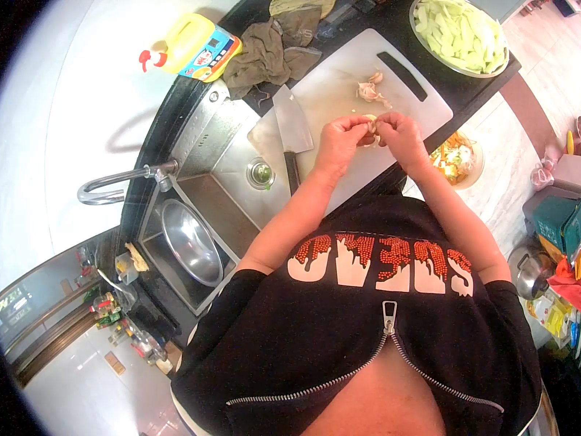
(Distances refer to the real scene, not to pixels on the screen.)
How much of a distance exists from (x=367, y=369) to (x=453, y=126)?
0.474 m

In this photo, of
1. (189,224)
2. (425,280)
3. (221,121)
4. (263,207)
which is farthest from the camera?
(189,224)

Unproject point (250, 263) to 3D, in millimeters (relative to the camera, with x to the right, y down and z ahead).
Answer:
(-65, 71, 349)

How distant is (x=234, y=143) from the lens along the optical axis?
0.766 meters

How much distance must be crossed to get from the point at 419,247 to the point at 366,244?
0.062 m

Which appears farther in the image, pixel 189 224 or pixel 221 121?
pixel 189 224

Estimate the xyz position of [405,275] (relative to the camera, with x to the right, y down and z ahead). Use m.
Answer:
(0.113, 0.058, 0.197)

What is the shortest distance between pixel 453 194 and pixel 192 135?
0.673 metres

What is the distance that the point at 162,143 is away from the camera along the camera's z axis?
2.074 feet

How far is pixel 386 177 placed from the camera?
0.432m

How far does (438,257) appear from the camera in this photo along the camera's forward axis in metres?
0.200

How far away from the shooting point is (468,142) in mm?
736

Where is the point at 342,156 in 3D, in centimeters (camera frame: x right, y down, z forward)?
(7.9, -9.4, 32.9)

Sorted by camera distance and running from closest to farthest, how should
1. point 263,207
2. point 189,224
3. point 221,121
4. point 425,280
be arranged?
point 425,280
point 221,121
point 263,207
point 189,224

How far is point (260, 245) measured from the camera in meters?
0.353

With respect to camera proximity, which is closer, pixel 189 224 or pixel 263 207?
pixel 263 207

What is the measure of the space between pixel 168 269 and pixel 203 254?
0.736ft

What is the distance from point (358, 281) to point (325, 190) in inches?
6.90

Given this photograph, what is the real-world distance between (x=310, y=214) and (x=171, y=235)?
78.4 centimetres

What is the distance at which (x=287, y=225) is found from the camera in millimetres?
346

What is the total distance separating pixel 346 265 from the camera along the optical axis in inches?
8.65

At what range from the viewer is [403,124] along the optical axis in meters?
0.303
